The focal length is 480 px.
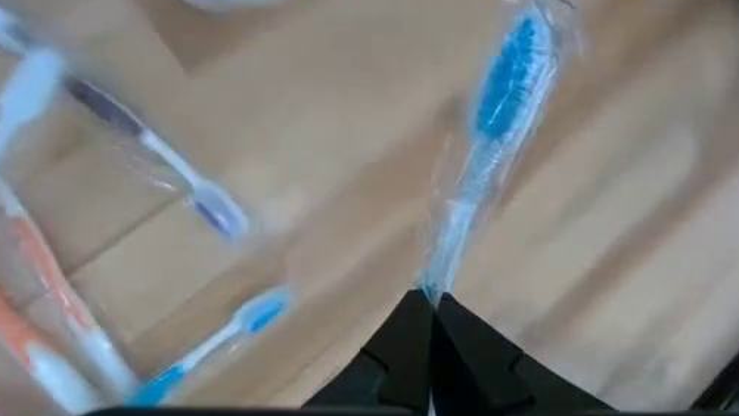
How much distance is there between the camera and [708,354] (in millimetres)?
450

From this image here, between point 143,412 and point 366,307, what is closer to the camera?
point 143,412

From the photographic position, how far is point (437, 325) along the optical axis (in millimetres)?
86

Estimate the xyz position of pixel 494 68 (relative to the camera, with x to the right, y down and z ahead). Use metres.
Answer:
(0.077, -0.086, 0.296)

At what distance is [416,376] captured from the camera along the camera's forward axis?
0.066 metres

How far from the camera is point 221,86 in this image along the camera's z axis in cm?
23.8

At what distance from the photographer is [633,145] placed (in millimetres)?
359

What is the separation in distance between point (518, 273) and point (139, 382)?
246 mm

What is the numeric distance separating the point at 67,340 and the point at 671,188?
43.1cm

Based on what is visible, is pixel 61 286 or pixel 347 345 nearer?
pixel 61 286

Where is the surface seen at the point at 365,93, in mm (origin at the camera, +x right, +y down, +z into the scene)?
(-2, -63, 267)

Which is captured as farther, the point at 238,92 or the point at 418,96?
the point at 418,96

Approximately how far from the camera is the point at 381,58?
268 millimetres

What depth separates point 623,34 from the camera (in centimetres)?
33.6

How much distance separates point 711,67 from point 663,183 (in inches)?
3.98

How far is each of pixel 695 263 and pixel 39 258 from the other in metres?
0.486

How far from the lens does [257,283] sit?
0.855 ft

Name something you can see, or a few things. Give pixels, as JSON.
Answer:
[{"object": "wrapped blue toothbrush", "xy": [503, 87]}]
